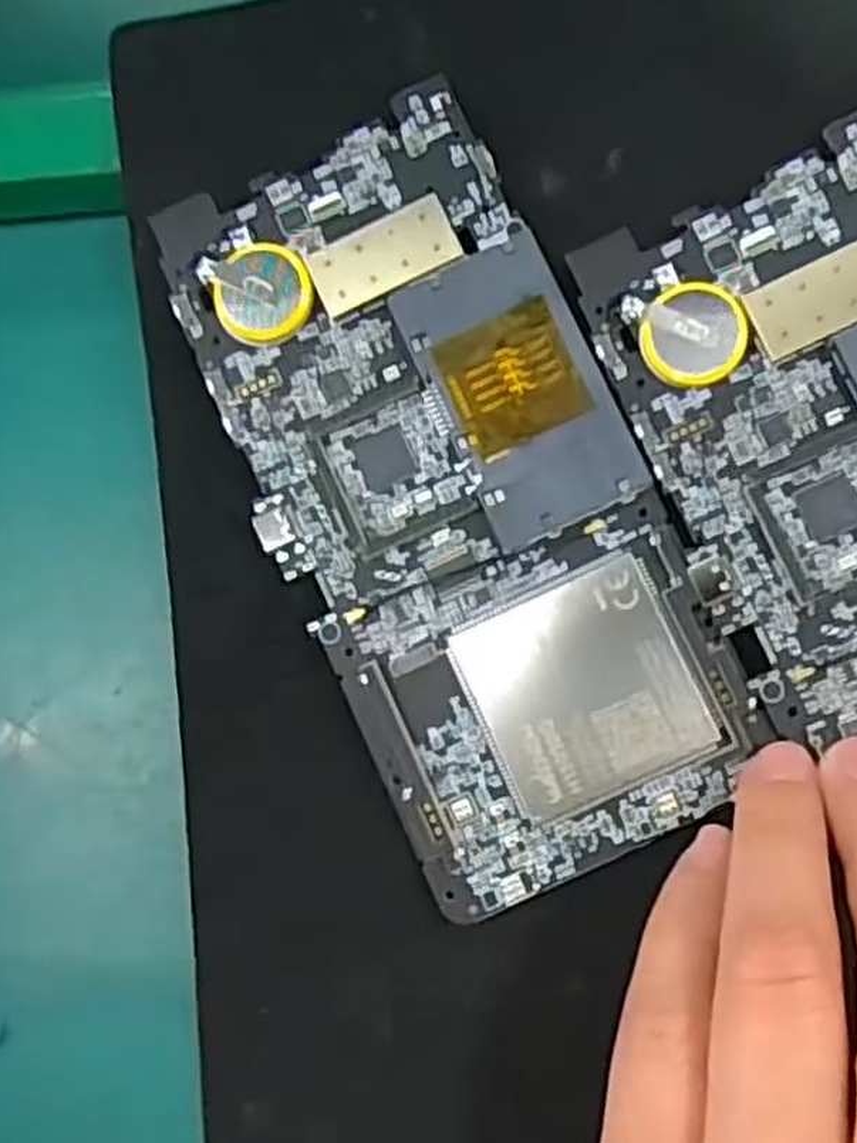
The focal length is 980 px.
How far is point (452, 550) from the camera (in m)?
0.190
